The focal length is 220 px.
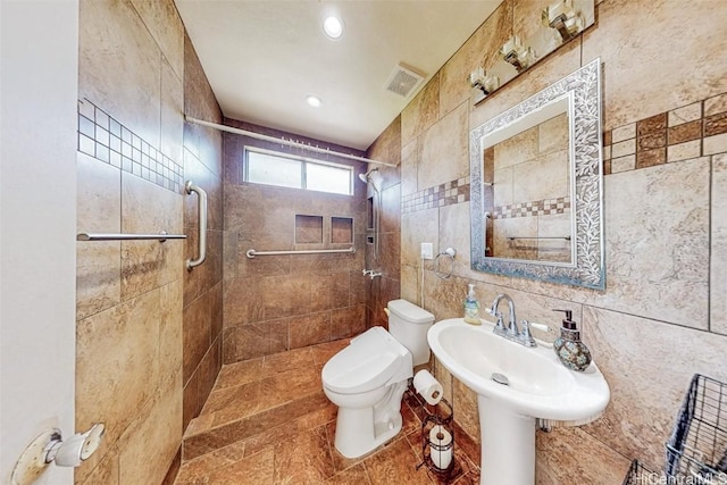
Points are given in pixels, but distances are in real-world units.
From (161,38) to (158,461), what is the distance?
1.93 meters

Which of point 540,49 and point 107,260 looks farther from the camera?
point 540,49

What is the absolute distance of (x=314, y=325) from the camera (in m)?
2.34

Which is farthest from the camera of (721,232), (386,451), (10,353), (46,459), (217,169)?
(217,169)

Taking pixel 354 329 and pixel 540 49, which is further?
pixel 354 329

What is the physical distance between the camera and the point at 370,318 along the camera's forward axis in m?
2.48

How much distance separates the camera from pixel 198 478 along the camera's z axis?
114 centimetres

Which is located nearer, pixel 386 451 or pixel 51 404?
pixel 51 404

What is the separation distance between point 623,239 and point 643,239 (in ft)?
0.14

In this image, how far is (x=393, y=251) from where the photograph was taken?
204 cm

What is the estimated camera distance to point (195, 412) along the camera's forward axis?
138 cm

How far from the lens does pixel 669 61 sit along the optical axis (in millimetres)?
652

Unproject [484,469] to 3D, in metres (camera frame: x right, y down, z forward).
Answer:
(0.49, 0.93, 0.90)

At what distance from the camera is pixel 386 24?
3.88 ft

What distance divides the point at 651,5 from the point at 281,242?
2409 mm

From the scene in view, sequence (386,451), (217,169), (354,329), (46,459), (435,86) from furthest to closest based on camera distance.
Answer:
1. (354,329)
2. (217,169)
3. (435,86)
4. (386,451)
5. (46,459)

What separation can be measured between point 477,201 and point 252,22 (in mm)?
1556

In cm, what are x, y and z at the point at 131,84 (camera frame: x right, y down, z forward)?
(-87, -59, 83)

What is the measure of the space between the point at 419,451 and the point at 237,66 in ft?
8.70

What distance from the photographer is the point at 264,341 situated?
2133 millimetres

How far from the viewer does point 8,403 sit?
10.7 inches

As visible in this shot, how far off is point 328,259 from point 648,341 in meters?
2.14

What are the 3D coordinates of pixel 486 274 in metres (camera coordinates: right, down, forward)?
(0.66, 0.17, 1.17)
